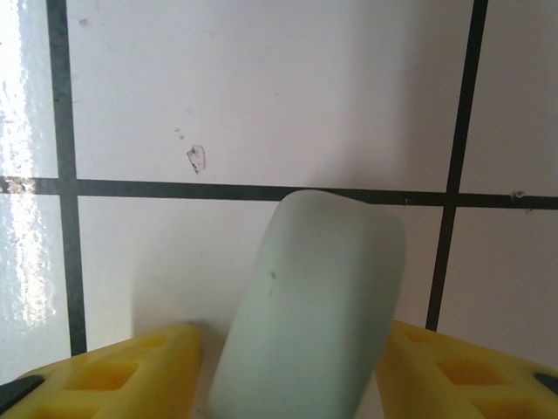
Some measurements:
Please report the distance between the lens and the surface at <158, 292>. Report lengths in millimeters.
90 mm

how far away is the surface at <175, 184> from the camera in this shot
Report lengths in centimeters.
8.5 cm

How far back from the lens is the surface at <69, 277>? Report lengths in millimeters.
86 mm

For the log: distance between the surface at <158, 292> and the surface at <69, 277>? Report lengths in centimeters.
2.2 cm

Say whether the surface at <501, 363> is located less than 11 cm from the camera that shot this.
Yes

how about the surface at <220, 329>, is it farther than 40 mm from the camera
Yes

